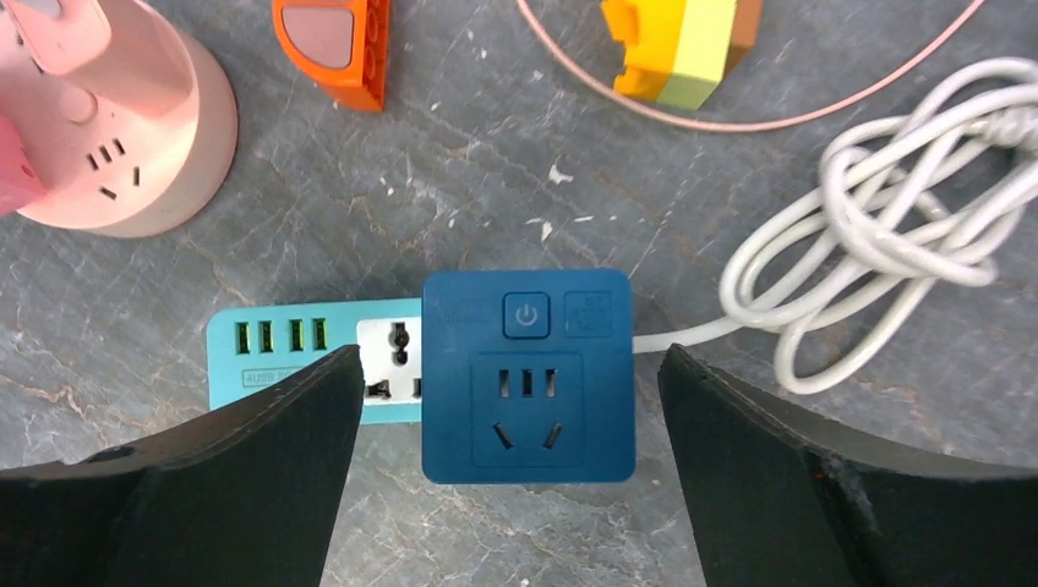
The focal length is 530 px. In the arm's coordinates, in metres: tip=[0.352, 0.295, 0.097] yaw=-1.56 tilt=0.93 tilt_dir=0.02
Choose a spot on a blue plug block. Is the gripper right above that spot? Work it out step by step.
Blue plug block: pixel (526, 373)
Going straight down, the gripper lands at: (510, 354)
Error right in the picture ≈ 0.005 m
Error up in the picture ≈ -0.005 m
Picture right, in the arm's axes = (cos(yaw), sin(yaw)) = (cos(-1.56), sin(-1.56)) = (0.011, -1.000)
Picture up, in the arm's axes = (-sin(yaw), cos(yaw)) = (1.000, 0.011)
Move = error right × picture right + error up × picture up = 0.005 × (0.011, -1.000) + (-0.005) × (1.000, 0.011) = (-0.005, -0.005) m
Goal = tip + move = (0.352, 0.295) + (-0.005, -0.005) = (0.347, 0.290) m
Distance to move = √((-0.005)² + (-0.005)²) = 0.007 m
Lined up (within 0.02 m)? 0.007 < 0.02, so yes
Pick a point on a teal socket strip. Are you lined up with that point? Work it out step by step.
Teal socket strip: pixel (282, 349)
Going straight down, the gripper lands at: (510, 354)
Error right in the picture ≈ -0.091 m
Error up in the picture ≈ -0.002 m
Picture right, in the arm's axes = (cos(yaw), sin(yaw)) = (cos(-1.56), sin(-1.56)) = (0.011, -1.000)
Picture up, in the arm's axes = (-sin(yaw), cos(yaw)) = (1.000, 0.011)
Move = error right × picture right + error up × picture up = -0.091 × (0.011, -1.000) + (-0.002) × (1.000, 0.011) = (-0.003, 0.091) m
Goal = tip + move = (0.352, 0.295) + (-0.003, 0.091) = (0.349, 0.386) m
Distance to move = √((-0.003)² + 0.091²) = 0.091 m
Lined up (within 0.02 m)? 0.091 ≥ 0.02, so no
